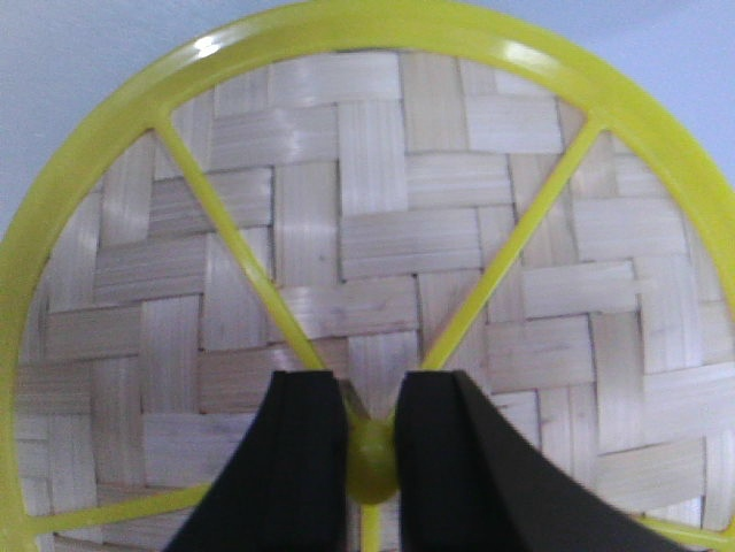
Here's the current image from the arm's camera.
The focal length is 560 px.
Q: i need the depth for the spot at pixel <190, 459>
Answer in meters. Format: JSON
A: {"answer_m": 0.134}
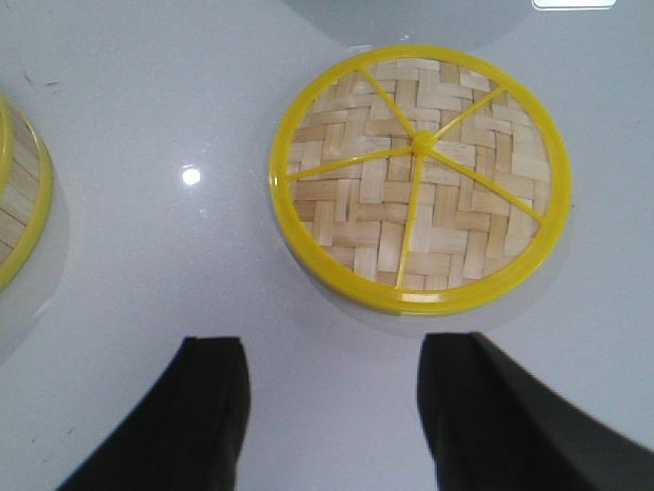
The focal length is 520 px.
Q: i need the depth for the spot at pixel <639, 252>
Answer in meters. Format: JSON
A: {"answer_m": 0.382}
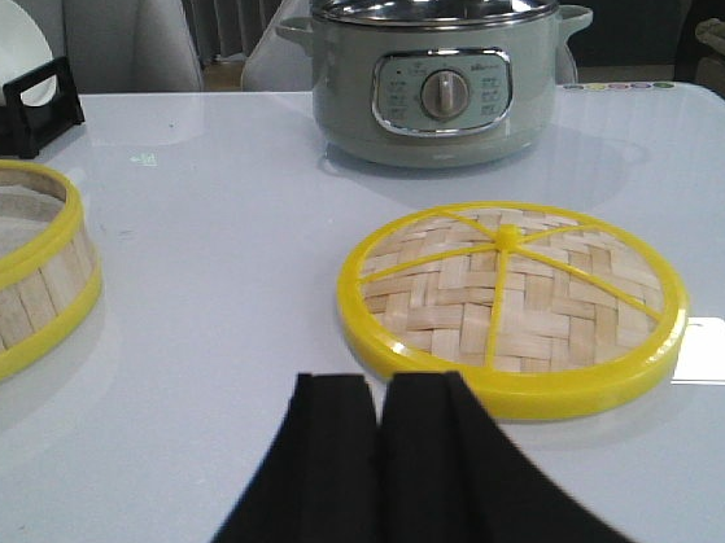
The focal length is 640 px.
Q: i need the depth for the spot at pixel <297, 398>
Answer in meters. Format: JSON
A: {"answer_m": 0.107}
